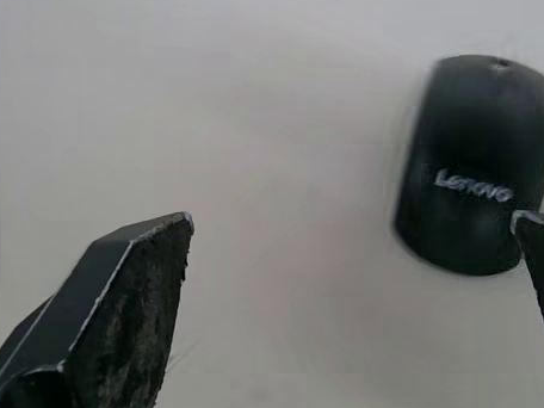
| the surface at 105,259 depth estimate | 7.0 centimeters |
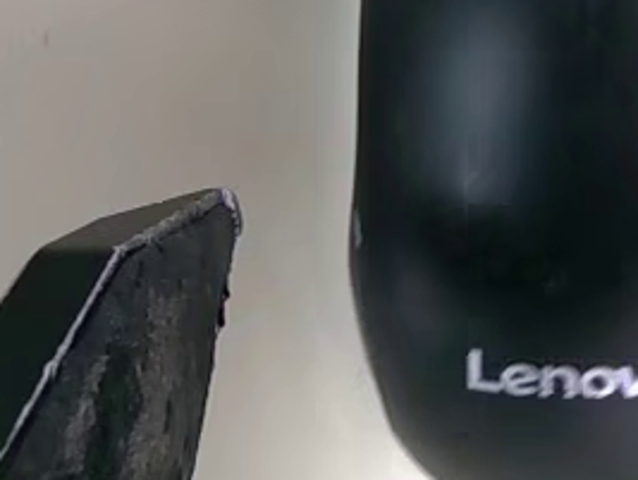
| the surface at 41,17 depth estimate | 15.0 centimeters |
